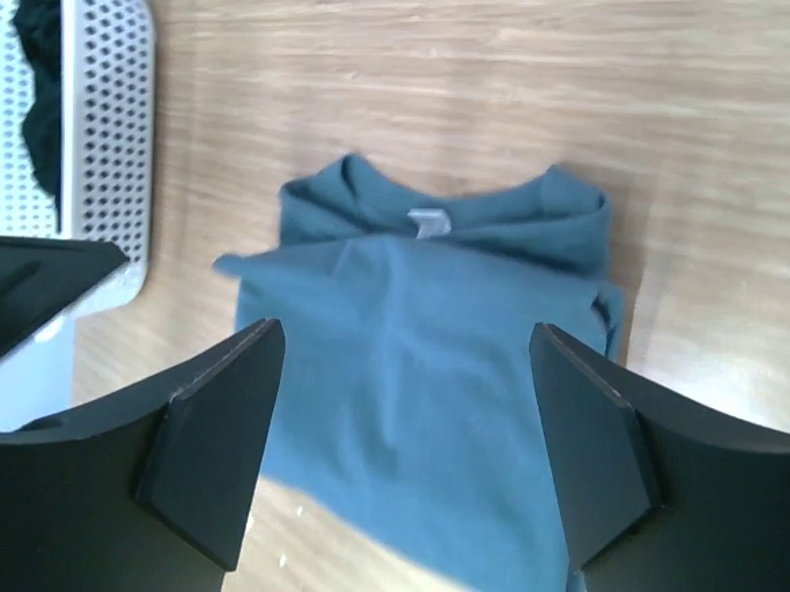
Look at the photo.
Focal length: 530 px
The remaining forward travel before the fingers are even with the blue-grey cloth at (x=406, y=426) is 4.4 centimetres.
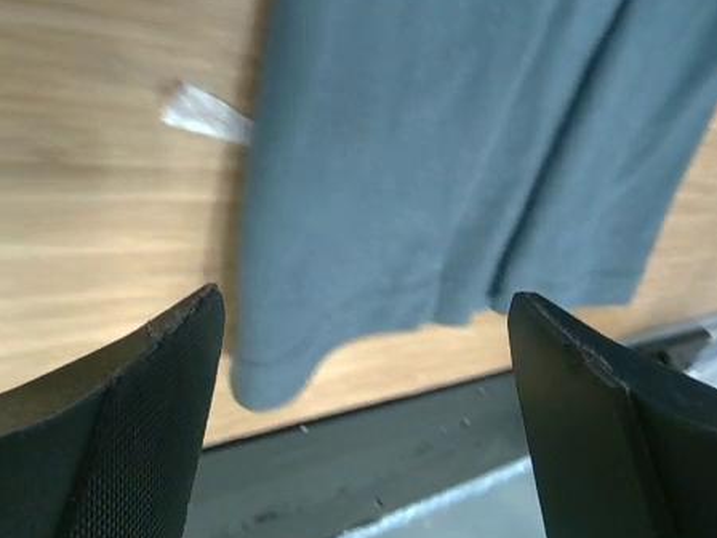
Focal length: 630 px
The remaining forward travel before the fingers are even with the blue-grey cloth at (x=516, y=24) is 9.5 centimetres.
